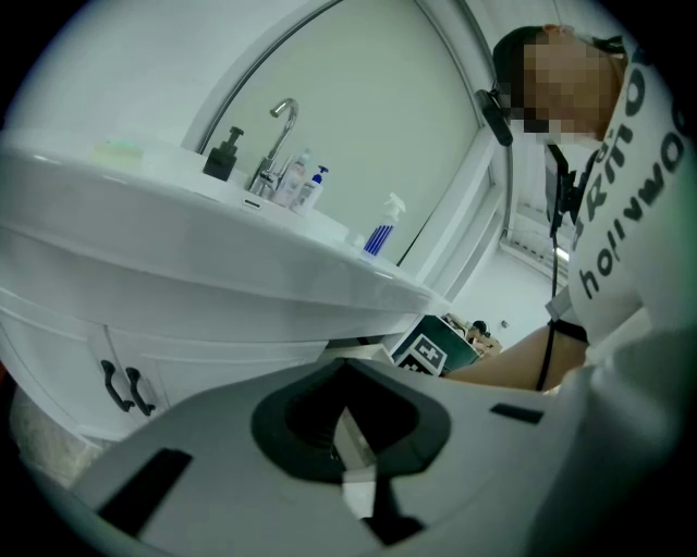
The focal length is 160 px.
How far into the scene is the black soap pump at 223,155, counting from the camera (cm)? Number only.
29.0
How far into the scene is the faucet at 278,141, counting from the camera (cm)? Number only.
35.8
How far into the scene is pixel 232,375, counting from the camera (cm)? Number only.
18.5
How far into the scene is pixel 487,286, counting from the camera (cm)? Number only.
319.5
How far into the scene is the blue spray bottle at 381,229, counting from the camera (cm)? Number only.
58.2
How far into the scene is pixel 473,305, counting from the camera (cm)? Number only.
334.1
